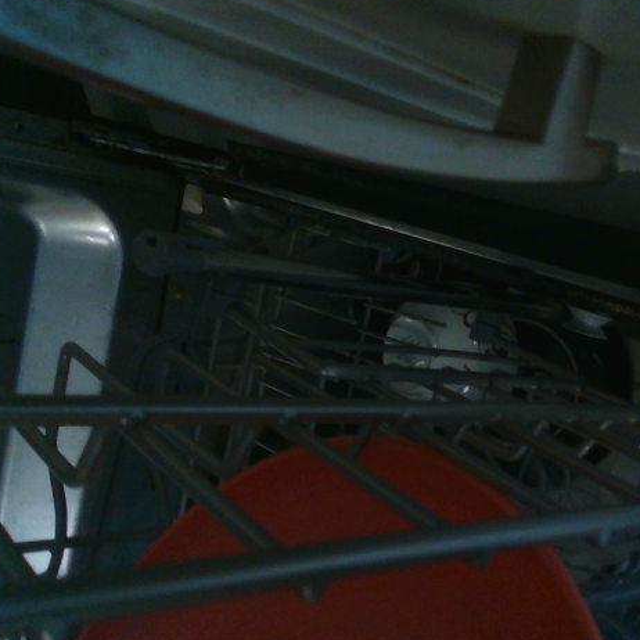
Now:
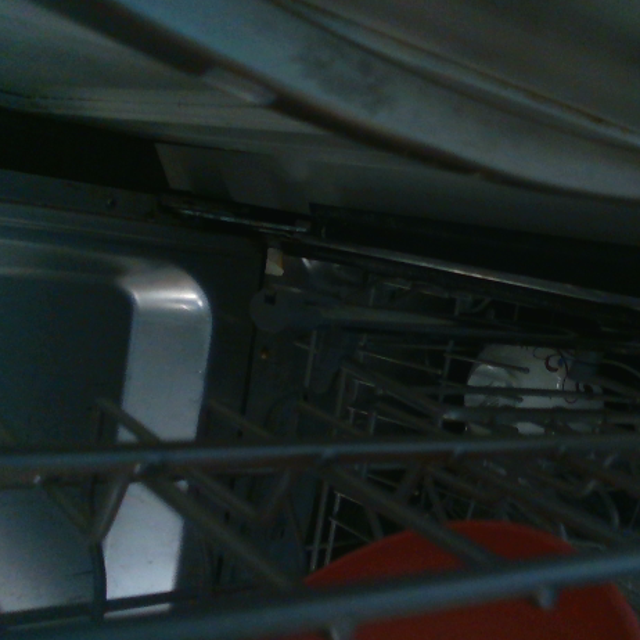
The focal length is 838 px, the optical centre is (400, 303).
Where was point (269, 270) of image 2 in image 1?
[187, 208]
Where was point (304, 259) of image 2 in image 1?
[224, 198]
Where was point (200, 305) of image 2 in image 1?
[110, 239]
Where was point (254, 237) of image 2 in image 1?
[170, 172]
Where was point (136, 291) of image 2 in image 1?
[42, 221]
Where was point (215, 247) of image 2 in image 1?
[128, 180]
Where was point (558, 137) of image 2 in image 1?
[332, 103]
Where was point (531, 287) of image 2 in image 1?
[438, 242]
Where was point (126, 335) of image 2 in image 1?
[31, 266]
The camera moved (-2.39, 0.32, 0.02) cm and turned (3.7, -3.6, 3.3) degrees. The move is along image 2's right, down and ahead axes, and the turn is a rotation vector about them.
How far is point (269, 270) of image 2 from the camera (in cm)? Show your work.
In image 1: (187, 208)
Lens distortion: small
Without the rotation = (187, 208) rotated by (-3.7, 3.6, -3.3) degrees = (240, 274)
Parallax in x = 240 - 269 = -29 px
Pixels from centre = 240 - 400 = -160 px
Depth = (focal length * move right - pixels from centre * move ahead) / parallax = (838 * (-2.39) - (-160) * 0.02) / (-29) = (-2002.82 - (-3.2)) / (-29) = -1999.62 / (-29) = 69.0 cm
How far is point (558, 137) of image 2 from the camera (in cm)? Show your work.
In image 1: (332, 103)
Lens distortion: small
Without the rotation = (332, 103) rotated by (-3.7, 3.6, -3.3) degrees = (376, 163)
Parallax in x = 376 - 558 = -182 px
Pixels from centre = 376 - 400 = -24 px
Depth = (focal length * move right - pixels from centre * move ahead) / parallax = (838 * (-2.39) - (-24) * 0.02) / (-182) = (-2002.82 - (-0.48)) / (-182) = -2002.34 / (-182) = 11.0 cm
